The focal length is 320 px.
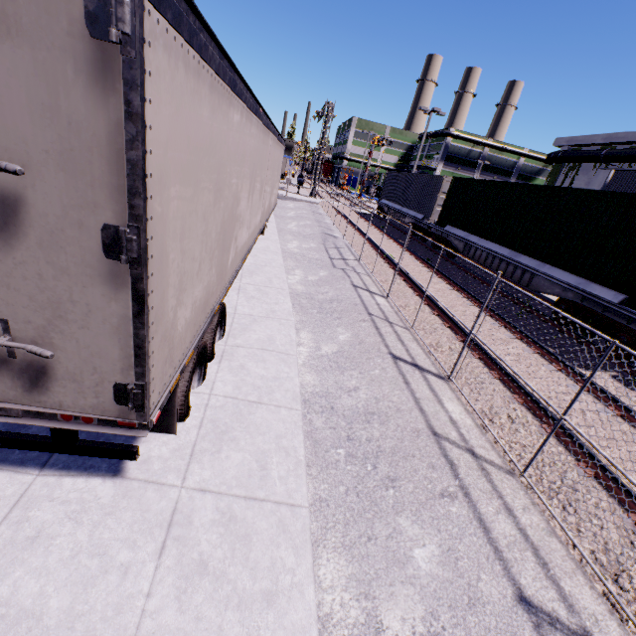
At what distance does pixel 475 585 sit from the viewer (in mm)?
2951

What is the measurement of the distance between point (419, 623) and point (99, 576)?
2.53 meters

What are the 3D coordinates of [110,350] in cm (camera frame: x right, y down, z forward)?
(-140, 22, 214)

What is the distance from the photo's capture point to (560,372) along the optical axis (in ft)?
23.6

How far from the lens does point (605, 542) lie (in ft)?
11.5

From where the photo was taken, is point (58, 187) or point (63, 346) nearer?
point (58, 187)

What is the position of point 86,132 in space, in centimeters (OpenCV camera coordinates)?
(-116, -93, 160)

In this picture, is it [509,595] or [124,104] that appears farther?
[509,595]

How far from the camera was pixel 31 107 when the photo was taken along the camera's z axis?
155 cm

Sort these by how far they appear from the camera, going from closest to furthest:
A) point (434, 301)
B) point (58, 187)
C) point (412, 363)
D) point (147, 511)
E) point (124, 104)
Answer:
1. point (124, 104)
2. point (58, 187)
3. point (147, 511)
4. point (412, 363)
5. point (434, 301)

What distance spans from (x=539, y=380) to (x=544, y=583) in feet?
14.7

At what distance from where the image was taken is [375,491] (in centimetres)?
395

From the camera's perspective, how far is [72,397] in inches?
90.8

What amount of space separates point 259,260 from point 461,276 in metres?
9.30

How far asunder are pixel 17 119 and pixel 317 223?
19584 mm

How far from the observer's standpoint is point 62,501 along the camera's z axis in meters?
2.71

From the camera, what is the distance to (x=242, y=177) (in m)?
4.88

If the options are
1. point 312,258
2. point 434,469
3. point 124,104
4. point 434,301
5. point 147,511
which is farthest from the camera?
point 312,258

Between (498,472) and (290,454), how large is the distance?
9.37 feet

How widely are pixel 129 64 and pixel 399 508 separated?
14.6ft

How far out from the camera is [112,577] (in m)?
2.33

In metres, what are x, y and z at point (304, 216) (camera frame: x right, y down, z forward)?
(-0.93, -7.05, 22.00)
